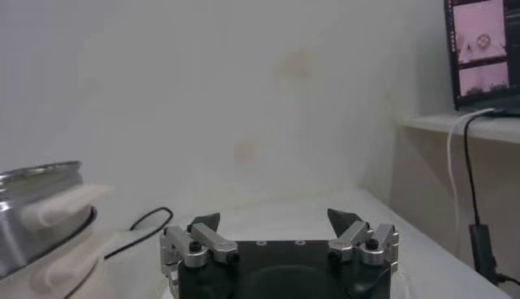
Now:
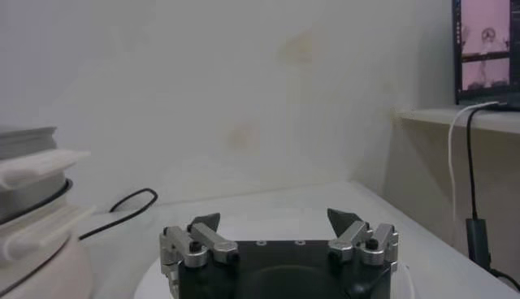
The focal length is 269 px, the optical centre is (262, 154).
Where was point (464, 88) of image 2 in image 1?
[463, 95]
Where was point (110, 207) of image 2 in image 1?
[130, 226]
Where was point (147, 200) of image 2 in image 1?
[163, 218]
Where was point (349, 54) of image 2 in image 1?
[348, 67]
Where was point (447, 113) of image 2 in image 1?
[446, 121]
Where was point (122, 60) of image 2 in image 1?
[134, 90]
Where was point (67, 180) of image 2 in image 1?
[92, 209]
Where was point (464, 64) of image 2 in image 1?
[461, 71]
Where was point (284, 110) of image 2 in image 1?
[288, 125]
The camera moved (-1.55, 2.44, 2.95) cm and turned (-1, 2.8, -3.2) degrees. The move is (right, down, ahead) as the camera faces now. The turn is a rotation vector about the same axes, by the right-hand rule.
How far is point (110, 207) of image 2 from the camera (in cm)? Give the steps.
Same point in image 1: (130, 226)
Lens distortion: small
Corrected for the turn = (130, 226) rotated by (1, -2.8, 3.2) degrees = (110, 215)
Shift in y = 215 - 207 = 8 px, too small to triangulate
Estimated depth ≈ 62.3 cm
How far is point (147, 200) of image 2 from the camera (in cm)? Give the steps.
Same point in image 1: (163, 218)
Lens distortion: small
Corrected for the turn = (163, 218) rotated by (1, -2.8, 3.2) degrees = (145, 208)
Shift in y = 208 - 200 = 8 px, too small to triangulate
Estimated depth ≈ 62.8 cm
